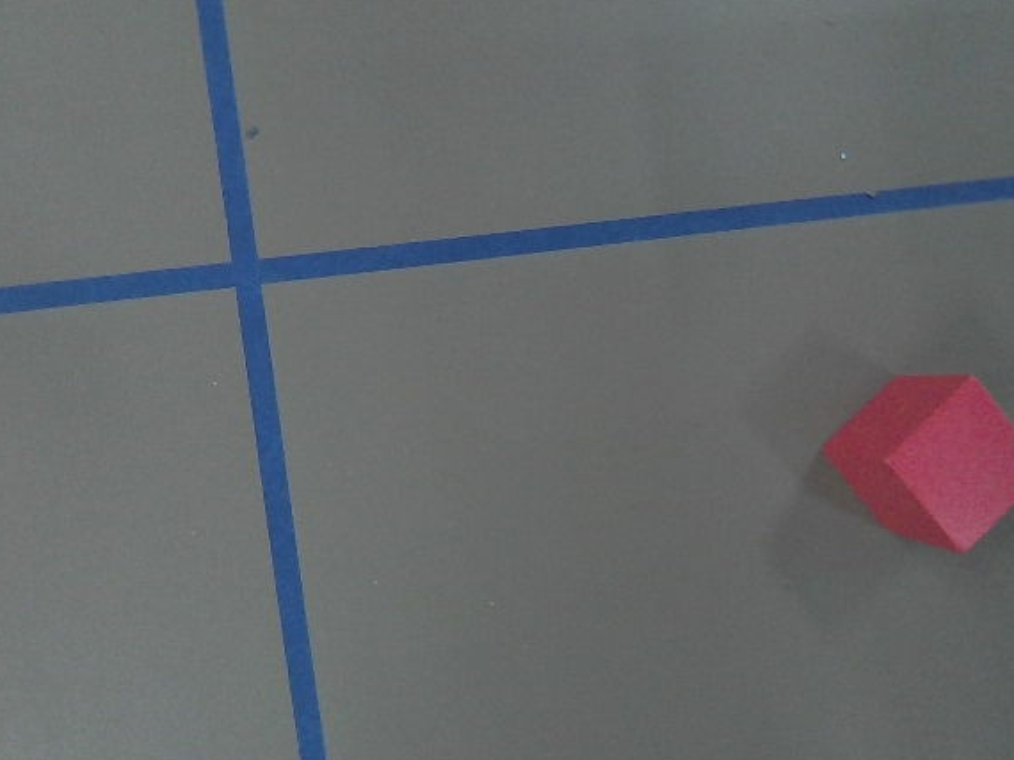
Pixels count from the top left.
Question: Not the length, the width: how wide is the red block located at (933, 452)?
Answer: 2.6 inches

